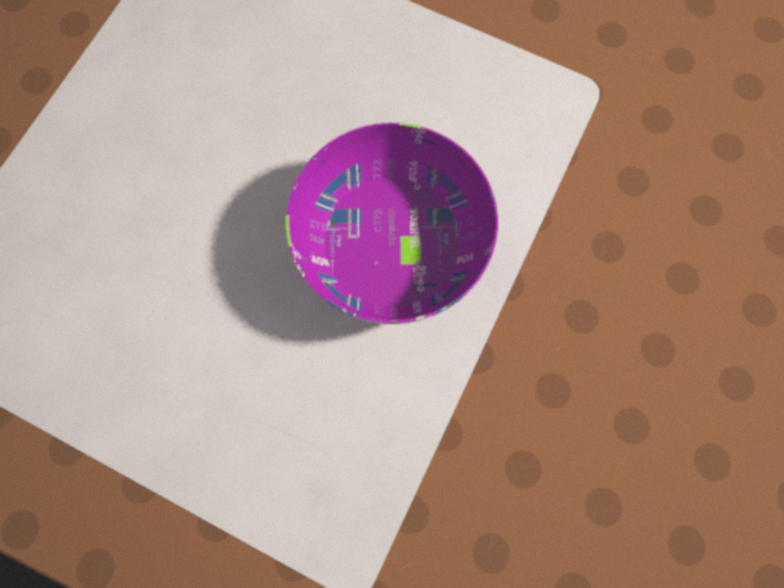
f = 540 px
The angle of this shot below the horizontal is 77°.
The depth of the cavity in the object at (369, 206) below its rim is 3.2 centimetres.
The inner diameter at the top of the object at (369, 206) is 9.6 centimetres.
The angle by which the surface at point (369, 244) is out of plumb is 90°.
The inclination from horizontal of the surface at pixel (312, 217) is 59°.
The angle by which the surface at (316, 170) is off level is 79°.
